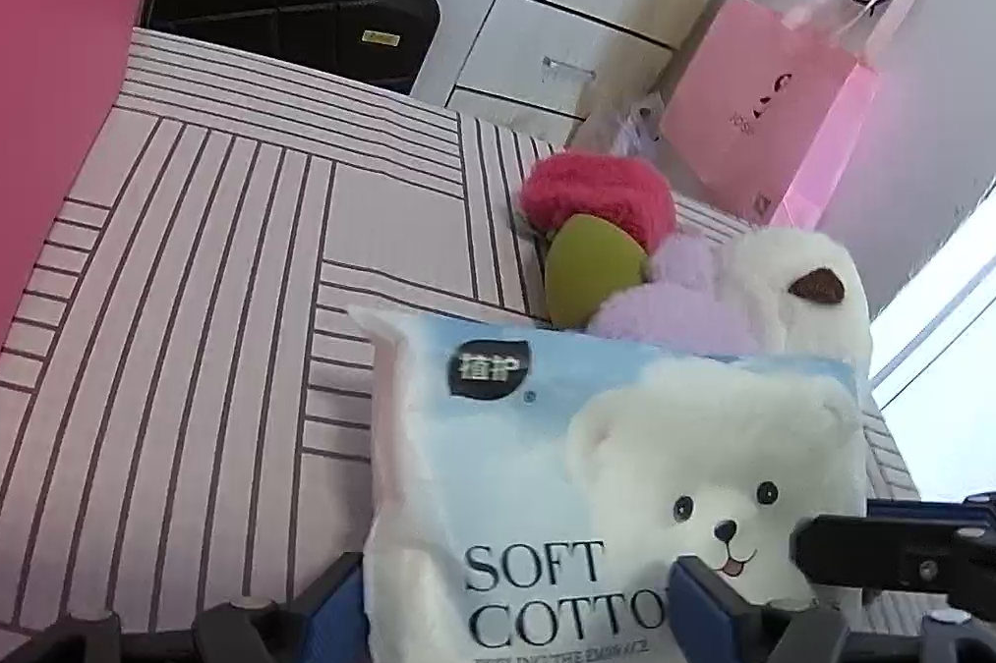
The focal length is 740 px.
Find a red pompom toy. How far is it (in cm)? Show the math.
Location: (623, 190)
Edges: (524, 183), (674, 211)
Size in pixels = sqrt((674 - 524)**2 + (211 - 183)**2) = 153 px
Physical size ~ 5.8 cm
Depth = focal length * physical size / size in pixels = 740 * 5.8 / 153 = 28.1 cm
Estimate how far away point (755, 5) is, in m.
0.872
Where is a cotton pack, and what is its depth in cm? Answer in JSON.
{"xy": [548, 469], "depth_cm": 15.9}
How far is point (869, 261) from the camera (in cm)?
78.2
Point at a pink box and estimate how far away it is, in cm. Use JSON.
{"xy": [33, 22], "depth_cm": 10.8}
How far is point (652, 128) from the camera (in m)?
1.130
